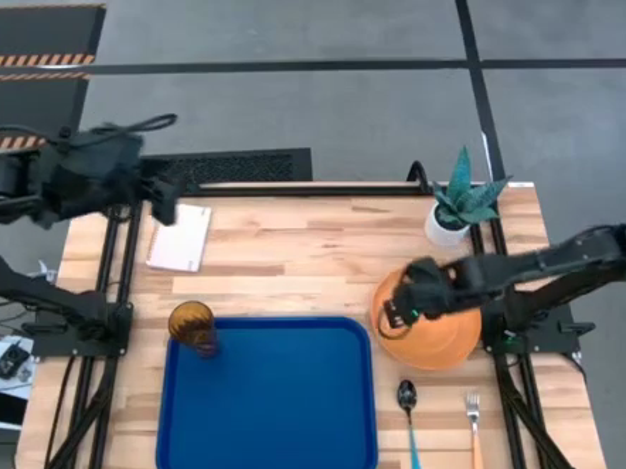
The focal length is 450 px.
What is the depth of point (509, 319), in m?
0.91
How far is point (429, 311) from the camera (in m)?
0.75
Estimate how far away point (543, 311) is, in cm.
87.1
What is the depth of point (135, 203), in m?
0.64
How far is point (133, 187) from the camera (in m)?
0.62
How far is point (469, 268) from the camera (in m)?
0.70
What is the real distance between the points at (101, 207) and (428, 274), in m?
0.57
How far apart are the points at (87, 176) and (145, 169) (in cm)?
19.0
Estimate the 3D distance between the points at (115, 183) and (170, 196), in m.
0.08
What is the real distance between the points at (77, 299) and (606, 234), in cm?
91.7
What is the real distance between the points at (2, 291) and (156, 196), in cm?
34.4
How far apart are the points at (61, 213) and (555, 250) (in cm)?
69.2
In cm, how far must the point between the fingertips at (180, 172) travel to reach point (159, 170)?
3.5
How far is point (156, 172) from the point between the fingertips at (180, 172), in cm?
3.9
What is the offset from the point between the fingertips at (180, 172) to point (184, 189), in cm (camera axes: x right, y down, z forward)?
1.4, 3.1, -3.0
